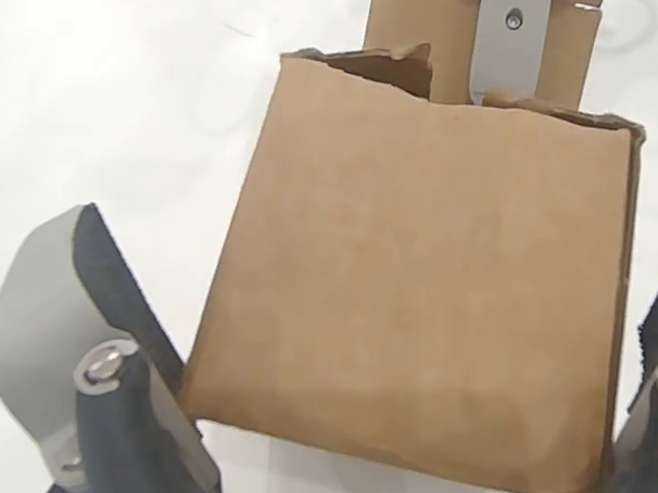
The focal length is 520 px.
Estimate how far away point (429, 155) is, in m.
0.11
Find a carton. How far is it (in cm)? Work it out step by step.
Pixel: (418, 280)
Edges: (255, 149), (631, 240)
Size in the image = √((631 − 255)² + (240 − 149)²) = 387 px
Actual size ≈ 8.3 cm
Distance from the camera = focal length × actual size ÷ size in the image = 520 × 8.3 ÷ 387 = 11.2 cm
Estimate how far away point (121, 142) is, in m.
0.22
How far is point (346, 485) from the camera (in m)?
0.16
